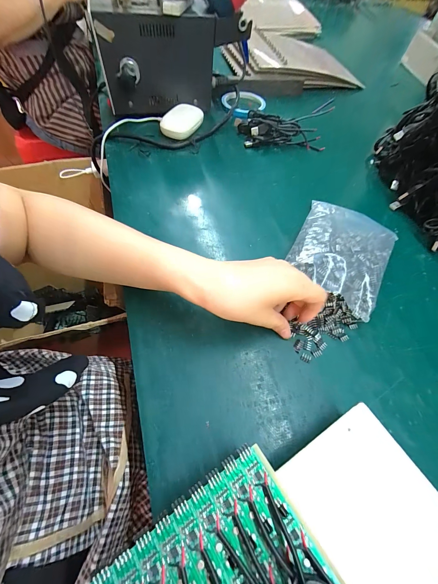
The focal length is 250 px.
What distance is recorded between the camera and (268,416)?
0.23m

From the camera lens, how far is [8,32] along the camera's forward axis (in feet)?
1.78

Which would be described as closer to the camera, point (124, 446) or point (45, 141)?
point (124, 446)

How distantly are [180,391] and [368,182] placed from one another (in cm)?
45.5

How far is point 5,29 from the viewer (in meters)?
0.54

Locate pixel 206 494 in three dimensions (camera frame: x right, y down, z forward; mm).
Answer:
(-9, 138, 172)

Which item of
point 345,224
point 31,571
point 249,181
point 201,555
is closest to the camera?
point 201,555

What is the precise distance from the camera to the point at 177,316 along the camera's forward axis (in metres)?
0.28

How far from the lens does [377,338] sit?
0.28m

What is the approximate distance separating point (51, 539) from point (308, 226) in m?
0.42

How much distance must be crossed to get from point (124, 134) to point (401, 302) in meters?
0.49

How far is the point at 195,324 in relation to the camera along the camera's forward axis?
0.28 m

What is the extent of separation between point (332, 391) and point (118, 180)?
0.40m

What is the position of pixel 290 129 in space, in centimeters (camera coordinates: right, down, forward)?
(12.9, -29.3, 45.3)

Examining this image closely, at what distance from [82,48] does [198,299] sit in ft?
2.96

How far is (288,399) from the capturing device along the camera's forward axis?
0.24m

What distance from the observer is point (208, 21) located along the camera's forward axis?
0.38 metres

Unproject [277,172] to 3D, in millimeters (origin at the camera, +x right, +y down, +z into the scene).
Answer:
(100, -204, 429)

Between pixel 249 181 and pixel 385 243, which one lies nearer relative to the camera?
pixel 385 243

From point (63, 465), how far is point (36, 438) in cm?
4.1

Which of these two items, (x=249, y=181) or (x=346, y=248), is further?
(x=249, y=181)

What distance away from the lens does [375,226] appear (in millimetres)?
349

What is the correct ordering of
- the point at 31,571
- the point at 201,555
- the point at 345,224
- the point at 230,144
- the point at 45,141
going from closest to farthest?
1. the point at 201,555
2. the point at 31,571
3. the point at 345,224
4. the point at 230,144
5. the point at 45,141
